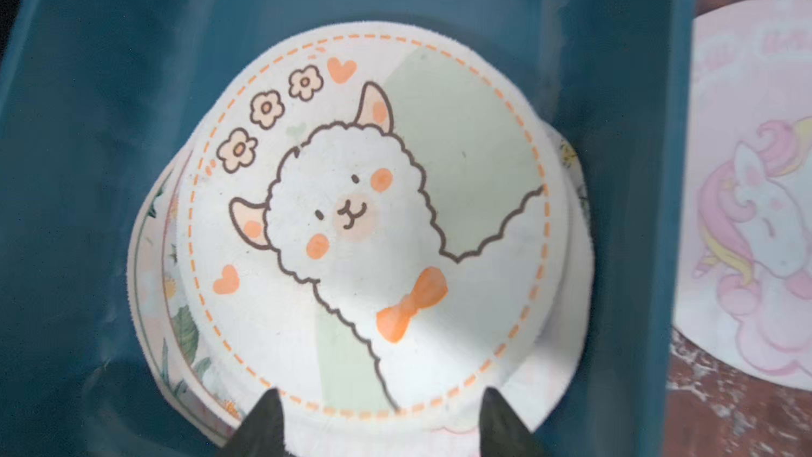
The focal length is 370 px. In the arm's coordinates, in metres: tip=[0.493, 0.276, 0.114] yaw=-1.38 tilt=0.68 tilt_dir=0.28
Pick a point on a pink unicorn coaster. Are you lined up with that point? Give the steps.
Pink unicorn coaster: pixel (793, 229)
Where the gripper would land, going straight down: (390, 360)
Offset right in the picture ≈ 0.193 m
Offset up in the picture ≈ 0.054 m
Picture right, in the arm's axes = (cos(yaw), sin(yaw)) = (cos(-1.38), sin(-1.38)) = (0.190, -0.982)
Picture up, in the arm's axes = (-sin(yaw), cos(yaw)) = (0.982, 0.190)
Move = offset right × picture right + offset up × picture up = 0.193 × (0.190, -0.982) + 0.054 × (0.982, 0.190) = (0.090, -0.179) m
Target = tip + move = (0.493, 0.276) + (0.090, -0.179) = (0.583, 0.097) m
Length of the move = √(0.090² + (-0.179)²) = 0.200 m
Lined up (within 0.02 m)? 0.200 ≥ 0.02, so no
